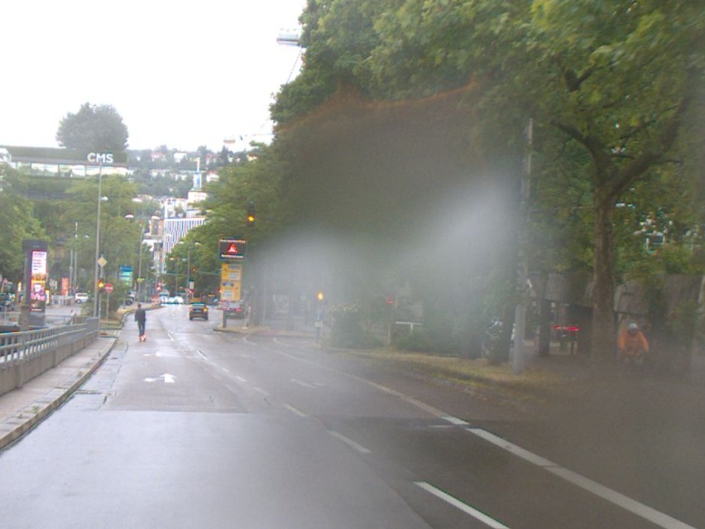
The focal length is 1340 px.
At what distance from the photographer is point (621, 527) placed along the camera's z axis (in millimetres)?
10567

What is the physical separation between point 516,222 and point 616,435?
44.2 feet

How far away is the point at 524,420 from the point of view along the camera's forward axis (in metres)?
22.3

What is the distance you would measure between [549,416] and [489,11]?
343 inches

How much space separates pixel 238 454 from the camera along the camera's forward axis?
15.4 meters

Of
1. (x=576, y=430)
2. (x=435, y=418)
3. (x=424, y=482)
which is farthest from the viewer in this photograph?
(x=435, y=418)

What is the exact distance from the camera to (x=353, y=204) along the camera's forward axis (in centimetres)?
4800

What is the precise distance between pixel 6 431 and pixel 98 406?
6.84m

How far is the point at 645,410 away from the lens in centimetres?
2077

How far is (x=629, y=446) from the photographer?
17.7 m

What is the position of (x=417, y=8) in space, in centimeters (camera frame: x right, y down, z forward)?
(90, -340, 1895)

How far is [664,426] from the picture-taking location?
63.2ft

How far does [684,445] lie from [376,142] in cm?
1766

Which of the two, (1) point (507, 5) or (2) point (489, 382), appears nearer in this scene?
(1) point (507, 5)

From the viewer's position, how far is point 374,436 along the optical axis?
18.0 meters

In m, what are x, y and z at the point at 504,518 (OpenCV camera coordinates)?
(1.23, 1.97, 10.92)

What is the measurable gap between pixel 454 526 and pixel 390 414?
12.4 m

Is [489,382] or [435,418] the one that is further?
[489,382]

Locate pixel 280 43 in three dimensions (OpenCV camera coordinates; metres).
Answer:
(-1.81, -5.27, 33.67)

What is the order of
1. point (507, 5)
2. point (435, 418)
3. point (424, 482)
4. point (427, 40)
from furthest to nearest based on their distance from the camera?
point (435, 418), point (427, 40), point (507, 5), point (424, 482)

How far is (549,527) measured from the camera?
10.4 m

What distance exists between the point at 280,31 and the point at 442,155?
510 cm

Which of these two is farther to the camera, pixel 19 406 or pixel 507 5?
pixel 19 406
